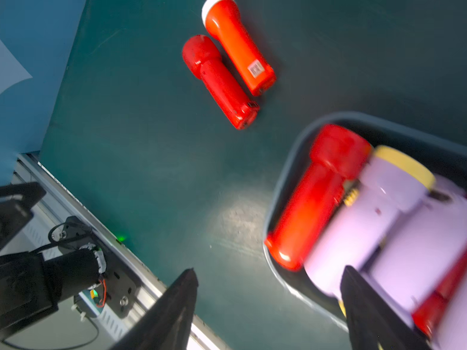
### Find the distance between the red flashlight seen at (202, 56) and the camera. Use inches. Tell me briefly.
The depth of the red flashlight seen at (202, 56) is 9.8 inches.

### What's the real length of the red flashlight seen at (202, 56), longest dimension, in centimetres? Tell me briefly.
From one end to the other, the red flashlight seen at (202, 56) is roughly 12.4 centimetres.

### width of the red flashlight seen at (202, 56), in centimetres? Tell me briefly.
The estimated width of the red flashlight seen at (202, 56) is 3.4 centimetres.

